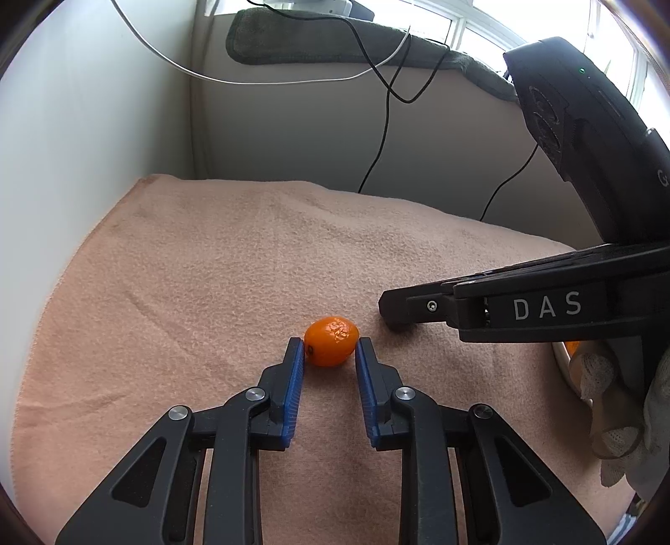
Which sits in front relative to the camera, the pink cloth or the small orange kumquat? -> When the pink cloth and the small orange kumquat are compared by distance to the camera, the closer is the small orange kumquat.
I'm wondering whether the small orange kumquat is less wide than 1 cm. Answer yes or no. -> no
